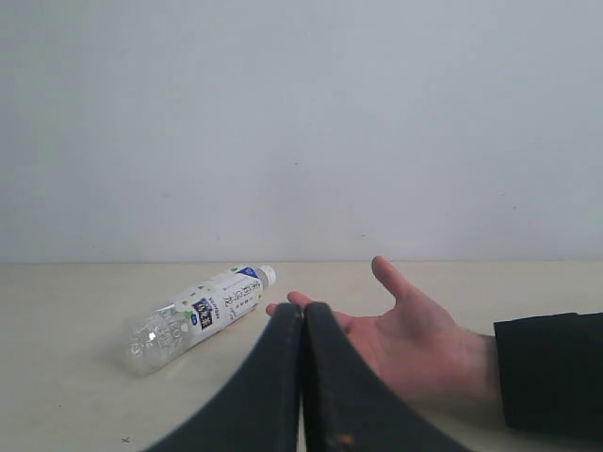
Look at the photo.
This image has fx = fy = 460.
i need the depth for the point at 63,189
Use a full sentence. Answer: The range from the camera to the point at 63,189 is 83.7 cm.
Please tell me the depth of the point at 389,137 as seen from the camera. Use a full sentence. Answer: The distance from the camera to the point at 389,137 is 65.1 cm.
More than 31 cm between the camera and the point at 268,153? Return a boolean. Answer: True
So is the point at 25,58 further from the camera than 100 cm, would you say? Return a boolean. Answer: False
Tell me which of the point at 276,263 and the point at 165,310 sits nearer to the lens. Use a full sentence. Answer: When the point at 276,263 and the point at 165,310 are compared by distance to the camera, the closer is the point at 165,310.
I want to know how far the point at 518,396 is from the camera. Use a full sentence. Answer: The camera depth at the point at 518,396 is 32.0 cm.
